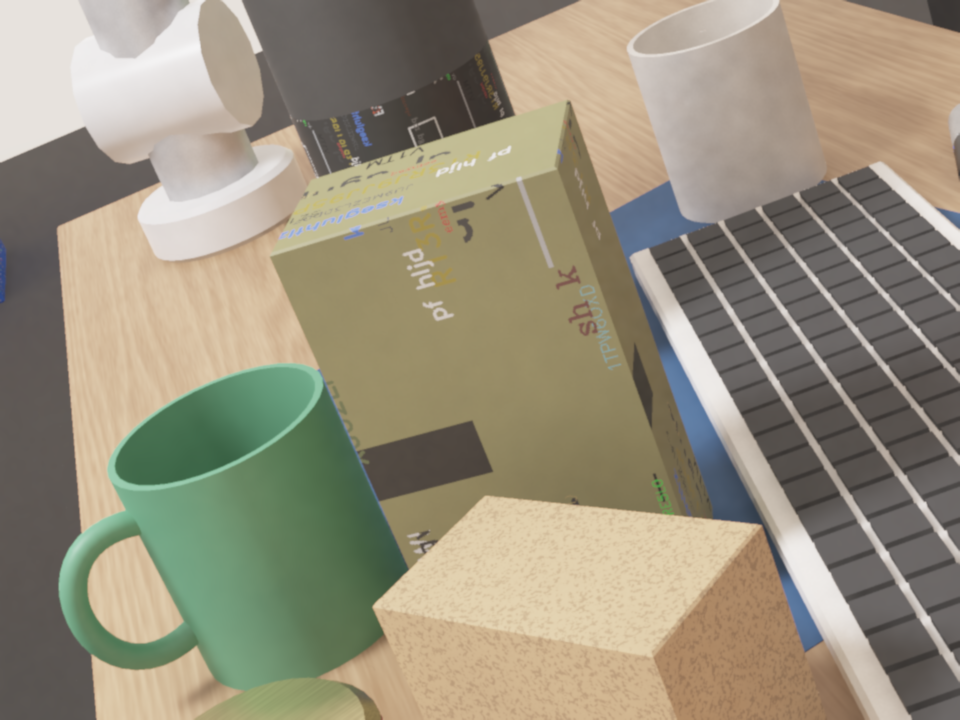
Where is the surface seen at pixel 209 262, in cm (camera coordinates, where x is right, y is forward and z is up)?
(-17.6, 107.9, 6.3)

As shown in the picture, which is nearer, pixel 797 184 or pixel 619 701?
pixel 619 701

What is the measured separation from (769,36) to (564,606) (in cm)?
44.1

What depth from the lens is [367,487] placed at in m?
0.611

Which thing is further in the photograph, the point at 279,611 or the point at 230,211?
the point at 230,211

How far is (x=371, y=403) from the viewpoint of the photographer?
0.525 metres

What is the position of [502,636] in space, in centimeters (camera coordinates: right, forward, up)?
(0.6, 44.1, -7.3)

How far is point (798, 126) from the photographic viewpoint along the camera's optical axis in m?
0.821

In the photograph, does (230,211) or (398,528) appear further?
(230,211)

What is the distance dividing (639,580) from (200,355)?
1.768ft

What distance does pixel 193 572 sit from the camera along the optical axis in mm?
582

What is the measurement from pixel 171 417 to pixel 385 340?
0.493 feet

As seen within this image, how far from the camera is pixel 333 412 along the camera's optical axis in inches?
23.53

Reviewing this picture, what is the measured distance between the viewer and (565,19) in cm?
131.2

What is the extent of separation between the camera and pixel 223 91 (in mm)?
1055

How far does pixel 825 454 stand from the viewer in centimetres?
57.8

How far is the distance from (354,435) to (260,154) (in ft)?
2.085

